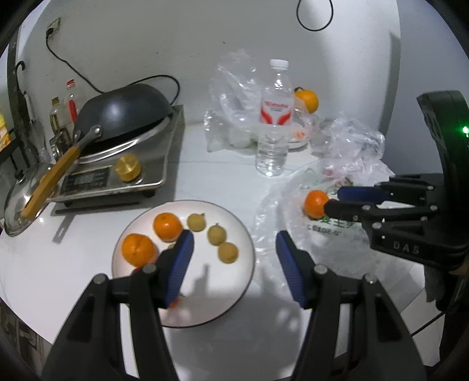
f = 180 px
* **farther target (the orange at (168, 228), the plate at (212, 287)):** orange
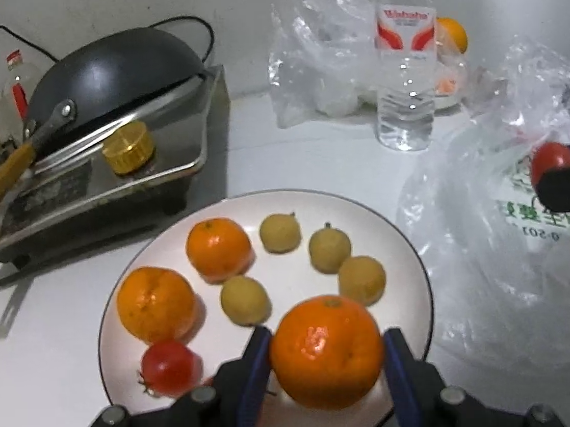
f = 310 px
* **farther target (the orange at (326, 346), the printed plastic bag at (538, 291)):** printed plastic bag
